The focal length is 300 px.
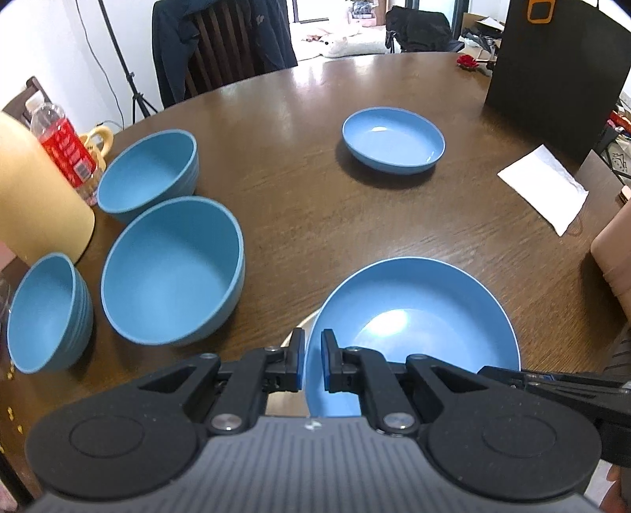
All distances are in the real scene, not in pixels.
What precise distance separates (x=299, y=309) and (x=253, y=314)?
0.148 feet

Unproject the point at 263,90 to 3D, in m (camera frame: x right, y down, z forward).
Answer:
(-0.106, -0.349, 0.515)

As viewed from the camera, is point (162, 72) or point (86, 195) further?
point (162, 72)

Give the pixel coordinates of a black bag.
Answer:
(552, 71)

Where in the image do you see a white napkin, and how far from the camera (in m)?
[546, 186], 0.355 m

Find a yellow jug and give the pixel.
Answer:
(36,197)

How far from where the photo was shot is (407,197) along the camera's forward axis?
34.8cm

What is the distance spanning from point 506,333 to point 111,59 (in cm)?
179.5

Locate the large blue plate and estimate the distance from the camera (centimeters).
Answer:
(414,324), 18.6 centimeters

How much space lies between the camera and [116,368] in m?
0.255

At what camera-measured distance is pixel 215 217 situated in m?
0.268

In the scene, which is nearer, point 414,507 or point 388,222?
point 414,507

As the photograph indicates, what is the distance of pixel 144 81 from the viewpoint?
119.5 centimetres

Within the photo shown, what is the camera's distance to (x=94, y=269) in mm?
322

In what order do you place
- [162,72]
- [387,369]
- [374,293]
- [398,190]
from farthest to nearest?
[162,72]
[398,190]
[374,293]
[387,369]

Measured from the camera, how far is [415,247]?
31.2 cm

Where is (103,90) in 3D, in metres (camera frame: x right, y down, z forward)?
(-1.108, -0.905, 1.036)

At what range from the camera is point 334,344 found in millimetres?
128

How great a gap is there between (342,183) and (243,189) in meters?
0.128

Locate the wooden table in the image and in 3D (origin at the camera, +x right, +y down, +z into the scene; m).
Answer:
[316,166], at (0.000, -0.133, 0.384)

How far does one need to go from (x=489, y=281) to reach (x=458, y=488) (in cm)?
30.0

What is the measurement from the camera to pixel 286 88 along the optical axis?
514 millimetres

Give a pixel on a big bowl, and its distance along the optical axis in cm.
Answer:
(172, 272), 29.4 cm
